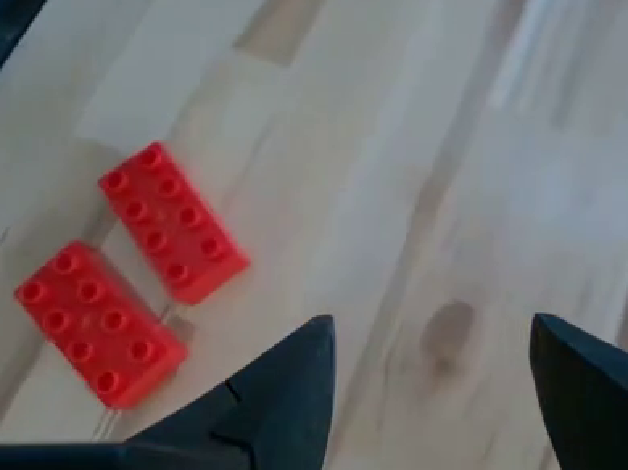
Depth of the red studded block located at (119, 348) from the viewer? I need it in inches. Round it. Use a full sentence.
From where the picture was taken, the red studded block located at (119, 348) is about 8 in away.
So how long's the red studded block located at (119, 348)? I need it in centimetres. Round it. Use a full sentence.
Lengthwise, the red studded block located at (119, 348) comes in at around 7 cm.
